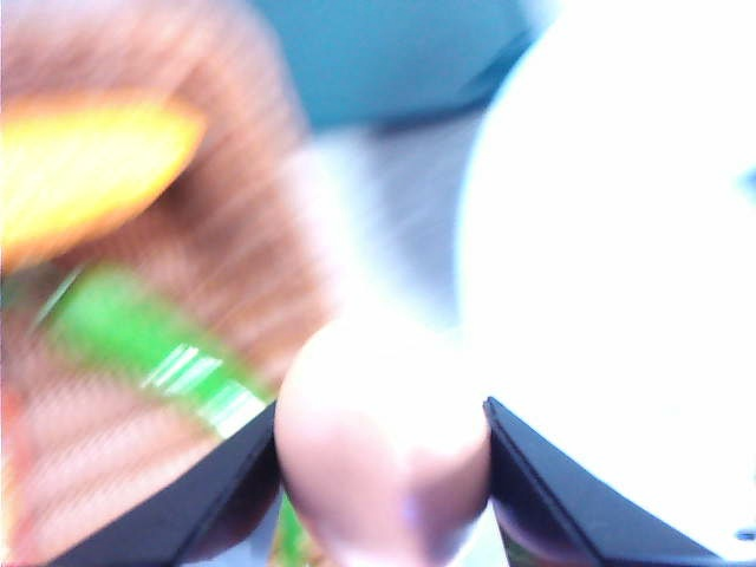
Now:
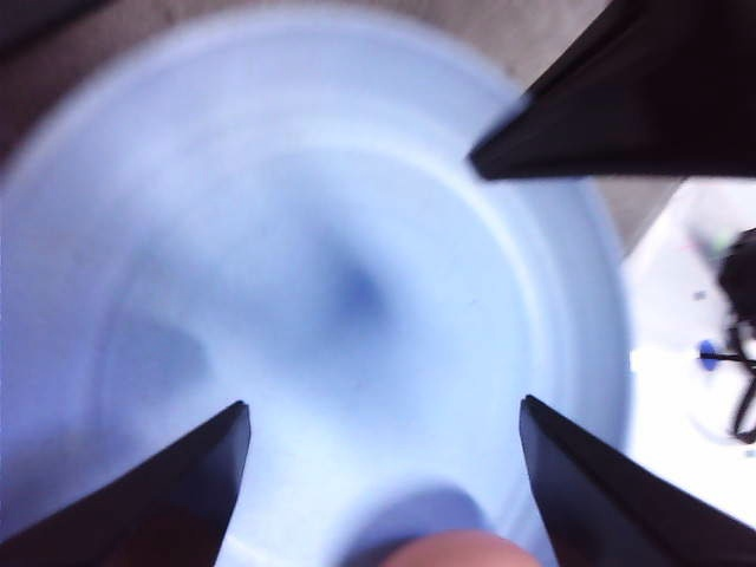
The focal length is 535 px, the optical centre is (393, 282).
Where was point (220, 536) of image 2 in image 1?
on the gripper
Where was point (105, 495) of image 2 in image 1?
on the gripper
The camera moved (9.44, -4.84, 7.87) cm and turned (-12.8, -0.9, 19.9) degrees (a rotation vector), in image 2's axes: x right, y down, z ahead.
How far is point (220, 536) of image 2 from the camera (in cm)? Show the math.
Same point in image 1: it moves with the camera, so can't triangulate
Estimated depth ~ 10.7 cm
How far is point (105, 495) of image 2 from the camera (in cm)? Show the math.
Same point in image 1: it moves with the camera, so can't triangulate
Estimated depth ~ 8.2 cm
